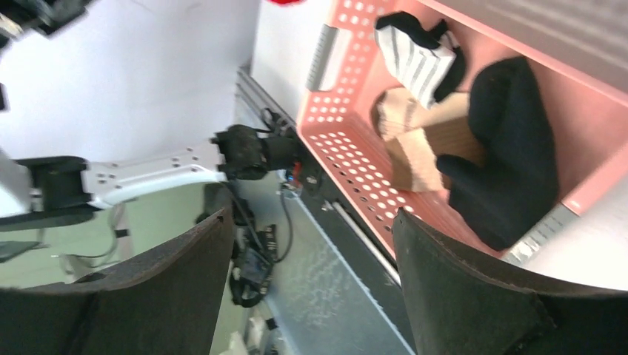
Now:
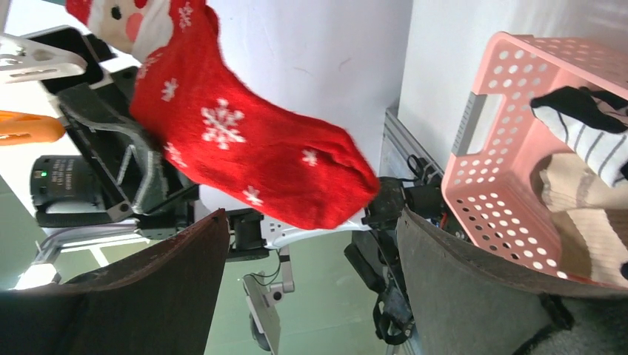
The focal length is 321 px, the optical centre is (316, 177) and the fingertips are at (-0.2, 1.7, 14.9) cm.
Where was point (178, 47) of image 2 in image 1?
out of view
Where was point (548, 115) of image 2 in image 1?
[387, 42]
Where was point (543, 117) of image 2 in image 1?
[383, 45]
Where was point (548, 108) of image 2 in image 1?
[389, 29]
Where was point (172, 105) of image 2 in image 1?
out of view
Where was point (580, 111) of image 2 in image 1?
[408, 25]
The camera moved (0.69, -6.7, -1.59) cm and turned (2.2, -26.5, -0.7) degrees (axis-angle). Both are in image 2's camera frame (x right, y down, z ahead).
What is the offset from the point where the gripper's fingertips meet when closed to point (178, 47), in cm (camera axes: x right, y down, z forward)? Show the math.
Match in image 1: out of view, so can't triangulate
Estimated depth ≈ 15.5 cm
Right of the camera ≈ -6.8 cm
Down from the camera ≈ -6.4 cm
From the fingertips = (right, down, depth) - fingertips = (-6.8, -6.4, 15.5) - (-0.2, 1.7, 14.9) = (-6.6, -8.1, 0.6) cm
Is that point where the fingertips would close? no
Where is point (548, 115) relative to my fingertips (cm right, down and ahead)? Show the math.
Match in image 1: (387, 42)
Lens distortion: small
Without the rotation = (387, 42) rotated by (-2.2, 26.5, 0.7) degrees = (575, 26)
Shift in y = 26 - 115 = -89 px
Pixels from centre = 26 - 177 = -151 px
Depth = (focal length × move down - pixels from centre × move ahead) / shift = (321 × (-6.7) - (-151) × (-1.59)) / (-89) = (-2150.7 - 240.09) / (-89) = -2390.79 / (-89) = 26.9 cm
Right of the camera ≈ 19.7 cm
Down from the camera ≈ -5.3 cm
From the fingertips = (right, down, depth) - fingertips = (19.7, -5.3, 26.9) - (-0.2, 1.7, 14.9) = (19.9, -7.0, 12.0) cm
Is that point where the fingertips would close? no
